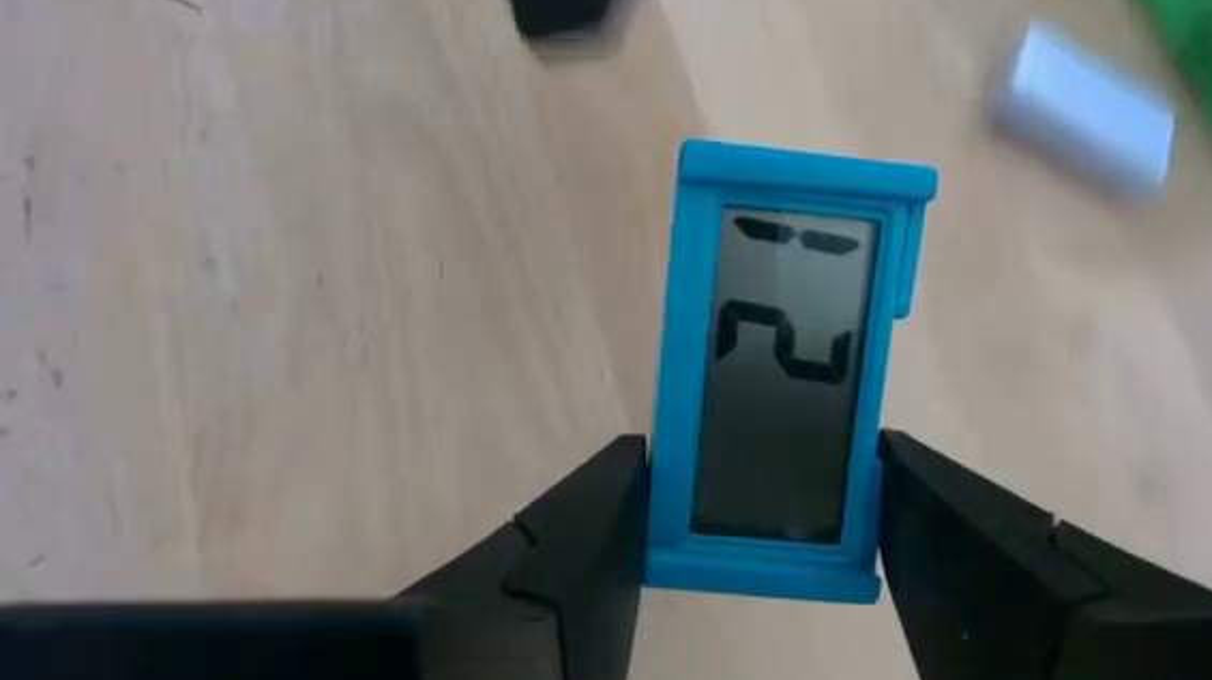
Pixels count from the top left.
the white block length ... 6.2 centimetres
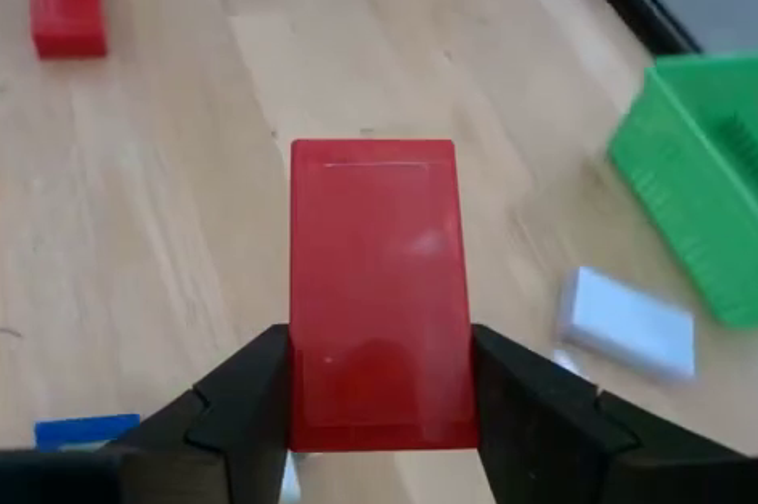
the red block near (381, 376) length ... 6.0 centimetres
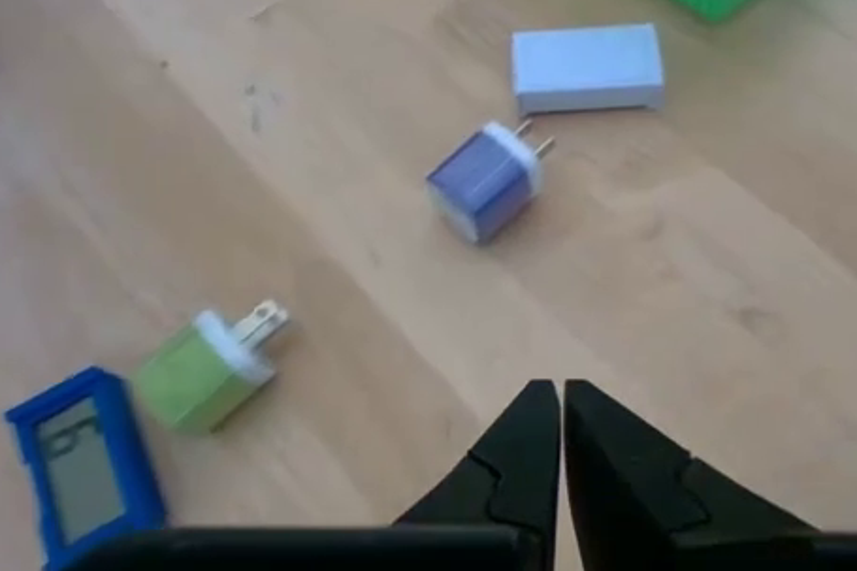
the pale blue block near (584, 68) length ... 6.2 centimetres
